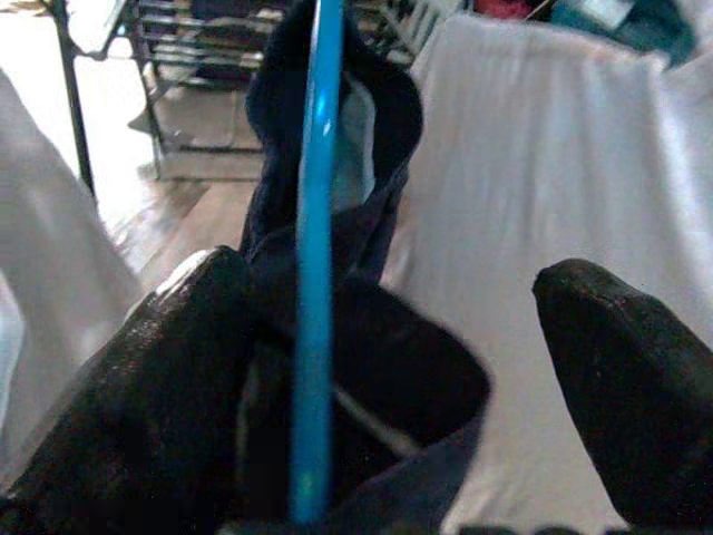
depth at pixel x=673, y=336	6.6 cm.
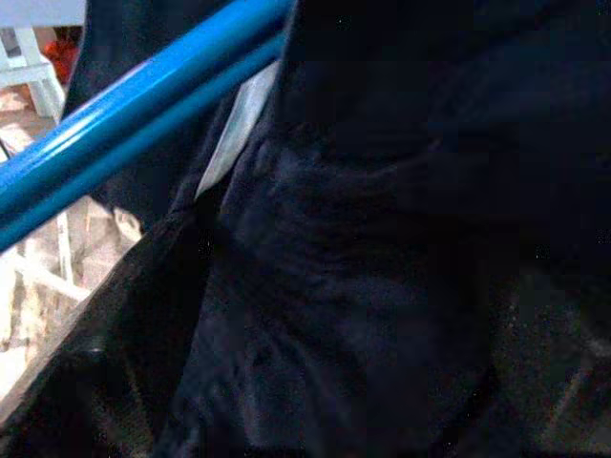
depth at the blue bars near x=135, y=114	6.2 cm.
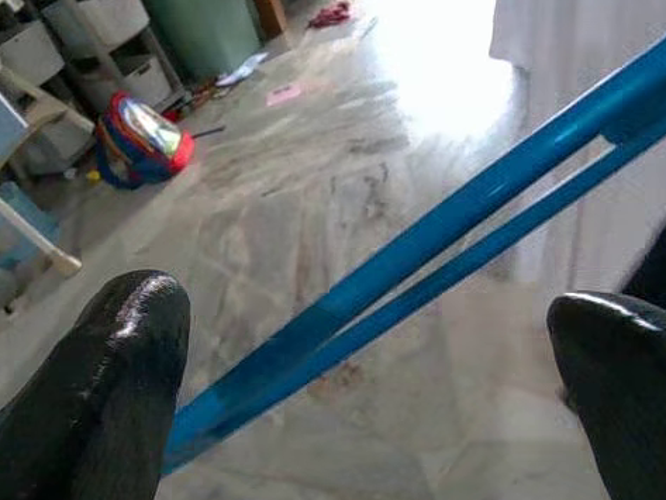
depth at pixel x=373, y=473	91.0 cm.
